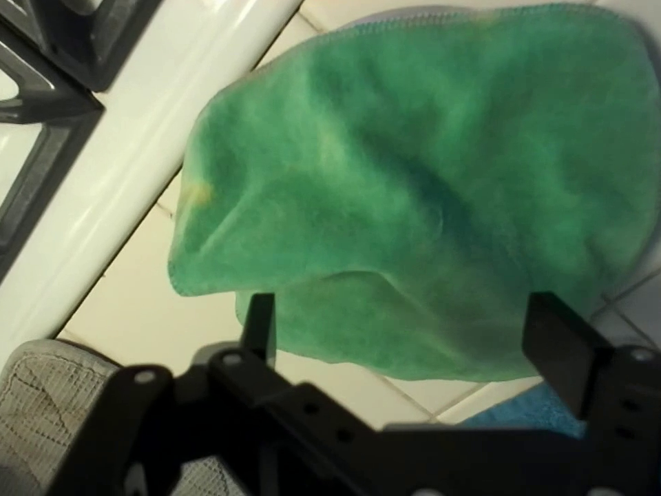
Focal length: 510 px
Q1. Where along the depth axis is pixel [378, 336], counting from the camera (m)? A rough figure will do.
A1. 0.21 m

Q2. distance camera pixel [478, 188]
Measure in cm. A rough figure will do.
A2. 18 cm

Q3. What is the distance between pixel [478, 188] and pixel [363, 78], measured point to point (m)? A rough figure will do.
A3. 0.06 m

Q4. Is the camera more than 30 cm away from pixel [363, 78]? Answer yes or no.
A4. no

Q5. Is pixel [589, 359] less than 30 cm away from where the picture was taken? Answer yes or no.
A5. yes

